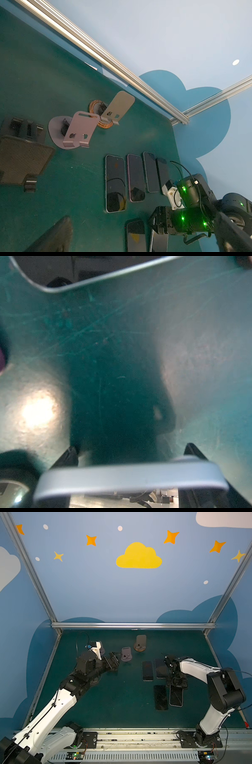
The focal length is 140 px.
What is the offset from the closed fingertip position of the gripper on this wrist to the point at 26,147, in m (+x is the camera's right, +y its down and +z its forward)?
(-0.150, -0.030, 0.128)

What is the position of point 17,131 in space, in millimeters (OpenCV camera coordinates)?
(-203, 11, 297)

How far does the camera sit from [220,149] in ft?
2.121

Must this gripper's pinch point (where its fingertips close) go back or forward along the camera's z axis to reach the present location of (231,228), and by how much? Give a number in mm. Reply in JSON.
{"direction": "back", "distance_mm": 22}

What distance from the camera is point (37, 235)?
0.254 meters

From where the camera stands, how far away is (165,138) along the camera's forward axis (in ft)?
2.391

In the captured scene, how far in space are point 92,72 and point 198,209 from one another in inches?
20.00

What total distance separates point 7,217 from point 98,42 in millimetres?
456

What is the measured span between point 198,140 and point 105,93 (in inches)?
21.33

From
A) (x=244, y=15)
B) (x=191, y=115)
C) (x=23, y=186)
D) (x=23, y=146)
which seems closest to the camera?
(x=23, y=146)

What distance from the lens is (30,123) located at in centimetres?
29.3

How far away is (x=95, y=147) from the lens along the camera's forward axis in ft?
1.351

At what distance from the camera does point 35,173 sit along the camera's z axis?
253 millimetres

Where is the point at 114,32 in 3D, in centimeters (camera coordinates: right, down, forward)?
(-3.0, -25.8, 45.4)

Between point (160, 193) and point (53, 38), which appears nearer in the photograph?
point (53, 38)

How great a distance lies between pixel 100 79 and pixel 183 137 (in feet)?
1.788

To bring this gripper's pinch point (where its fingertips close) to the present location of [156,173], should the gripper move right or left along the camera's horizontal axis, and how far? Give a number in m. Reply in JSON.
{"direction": "right", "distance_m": 0.116}

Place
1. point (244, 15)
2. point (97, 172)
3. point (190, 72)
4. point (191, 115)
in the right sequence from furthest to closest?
1. point (191, 115)
2. point (190, 72)
3. point (244, 15)
4. point (97, 172)

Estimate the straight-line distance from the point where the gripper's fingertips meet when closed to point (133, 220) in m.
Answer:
0.367

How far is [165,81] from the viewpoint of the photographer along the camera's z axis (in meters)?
0.622

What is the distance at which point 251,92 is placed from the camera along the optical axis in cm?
62.4

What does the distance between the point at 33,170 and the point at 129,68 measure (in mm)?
443

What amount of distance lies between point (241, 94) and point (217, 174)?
389 millimetres

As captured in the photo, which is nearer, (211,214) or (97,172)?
(211,214)

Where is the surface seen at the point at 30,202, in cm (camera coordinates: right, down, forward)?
(-17.0, 13.0, 26.8)

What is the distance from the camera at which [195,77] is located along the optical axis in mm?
612
